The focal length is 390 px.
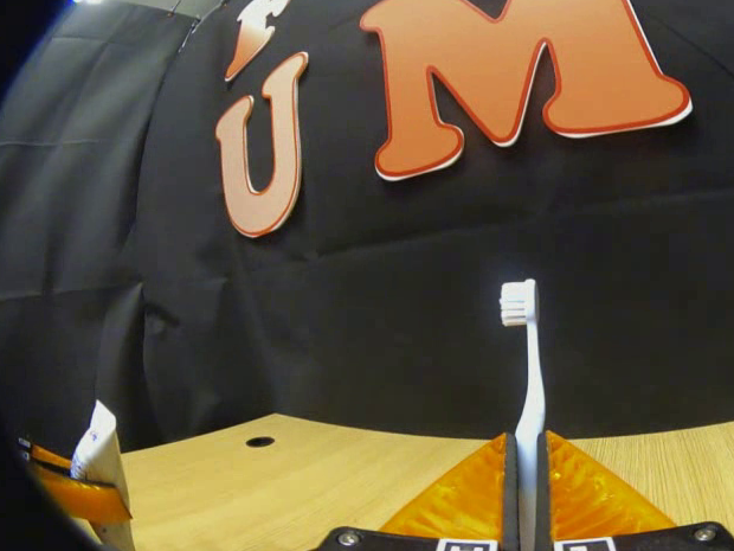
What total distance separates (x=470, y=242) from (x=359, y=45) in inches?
13.38

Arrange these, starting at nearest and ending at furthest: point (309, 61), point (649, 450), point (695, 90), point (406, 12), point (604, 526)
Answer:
point (604, 526), point (695, 90), point (649, 450), point (406, 12), point (309, 61)

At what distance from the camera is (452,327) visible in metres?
0.423

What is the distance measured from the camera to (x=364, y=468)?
17.21 inches

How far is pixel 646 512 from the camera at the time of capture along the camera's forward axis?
60 mm

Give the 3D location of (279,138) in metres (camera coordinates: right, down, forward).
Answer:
(-0.151, -0.229, 0.546)

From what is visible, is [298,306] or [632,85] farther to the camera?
[298,306]

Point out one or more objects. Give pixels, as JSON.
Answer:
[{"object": "tube", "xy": [95, 440]}, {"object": "toothbrush", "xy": [529, 370]}]

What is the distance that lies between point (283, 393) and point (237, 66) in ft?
2.314

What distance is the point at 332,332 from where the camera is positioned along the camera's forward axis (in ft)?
1.802

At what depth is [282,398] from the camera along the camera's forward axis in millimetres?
687

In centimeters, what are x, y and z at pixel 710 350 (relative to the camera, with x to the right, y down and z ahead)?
(32.0, 8.9, 24.7)

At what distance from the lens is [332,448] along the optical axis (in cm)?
52.1

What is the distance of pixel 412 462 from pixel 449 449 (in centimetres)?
5.4

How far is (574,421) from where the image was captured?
355 millimetres

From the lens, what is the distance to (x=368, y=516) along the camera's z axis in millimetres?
319

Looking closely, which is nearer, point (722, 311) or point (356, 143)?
point (722, 311)

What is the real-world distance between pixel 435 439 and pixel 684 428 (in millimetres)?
328
